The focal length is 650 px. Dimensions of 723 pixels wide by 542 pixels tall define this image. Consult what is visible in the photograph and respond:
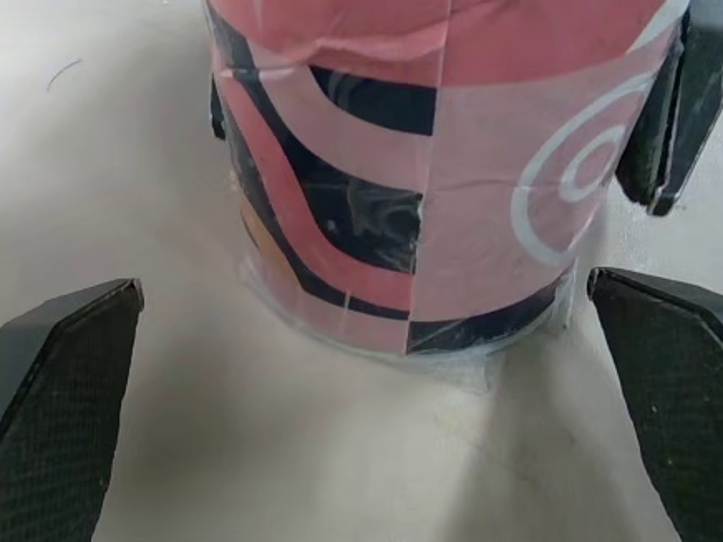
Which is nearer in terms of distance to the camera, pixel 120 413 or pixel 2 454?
pixel 2 454

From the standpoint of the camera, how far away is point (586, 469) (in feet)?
0.319

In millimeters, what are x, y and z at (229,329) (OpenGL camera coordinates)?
(-22, -10, -110)

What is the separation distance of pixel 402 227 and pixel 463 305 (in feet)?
0.070

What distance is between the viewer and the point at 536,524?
0.092 m

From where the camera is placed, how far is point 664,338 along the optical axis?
8.6 centimetres

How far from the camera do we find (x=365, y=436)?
0.100m

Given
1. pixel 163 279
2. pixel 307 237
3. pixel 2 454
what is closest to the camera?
pixel 2 454

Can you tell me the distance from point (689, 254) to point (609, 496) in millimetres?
52

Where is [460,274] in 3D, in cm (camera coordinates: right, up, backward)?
(1.4, 0.0, -9.1)

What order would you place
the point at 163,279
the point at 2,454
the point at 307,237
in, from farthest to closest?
the point at 163,279, the point at 307,237, the point at 2,454

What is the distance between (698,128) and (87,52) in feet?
0.477

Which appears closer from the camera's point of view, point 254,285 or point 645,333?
point 645,333

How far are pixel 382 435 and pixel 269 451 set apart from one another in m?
0.017

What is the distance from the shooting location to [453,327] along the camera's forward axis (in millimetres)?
102

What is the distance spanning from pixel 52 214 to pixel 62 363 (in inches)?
2.60

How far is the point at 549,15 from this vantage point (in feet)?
0.202

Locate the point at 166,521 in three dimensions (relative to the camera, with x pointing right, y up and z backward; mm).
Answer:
(-26, -34, -88)

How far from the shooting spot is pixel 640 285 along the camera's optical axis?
0.093 m

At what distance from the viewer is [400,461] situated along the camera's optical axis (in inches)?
3.84

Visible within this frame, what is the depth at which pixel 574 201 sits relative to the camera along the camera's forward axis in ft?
0.279

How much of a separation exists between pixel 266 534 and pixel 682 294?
2.49 inches

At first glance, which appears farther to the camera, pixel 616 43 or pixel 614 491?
pixel 614 491
